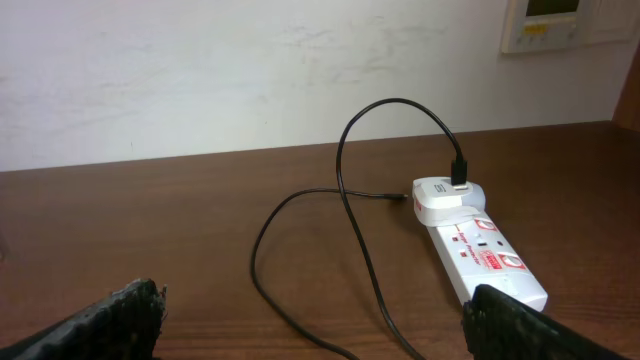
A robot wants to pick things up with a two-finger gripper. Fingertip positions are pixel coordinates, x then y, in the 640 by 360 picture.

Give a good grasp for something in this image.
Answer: [[358, 273], [383, 269]]

